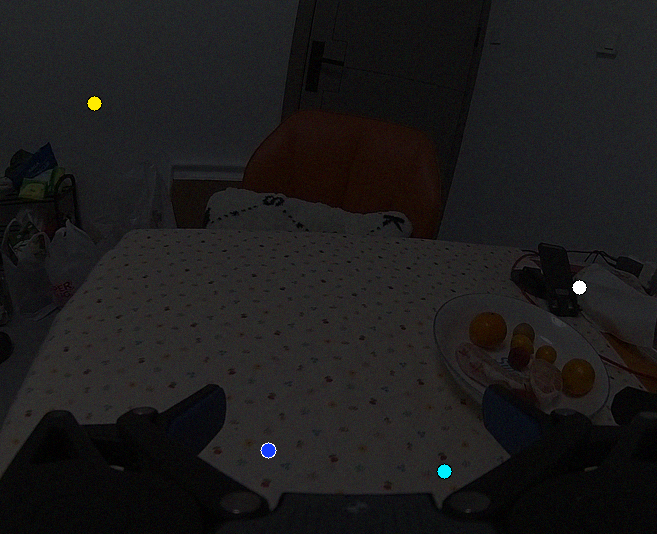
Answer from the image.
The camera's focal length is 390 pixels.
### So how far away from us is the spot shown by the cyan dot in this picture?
About 26.4 centimeters.

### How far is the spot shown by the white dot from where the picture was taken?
About 51.1 centimeters.

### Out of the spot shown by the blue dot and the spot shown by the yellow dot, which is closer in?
The spot shown by the blue dot.

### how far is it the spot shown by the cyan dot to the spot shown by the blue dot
About 13.7 centimeters.

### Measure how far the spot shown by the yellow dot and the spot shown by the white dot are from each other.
About 189.6 centimeters.

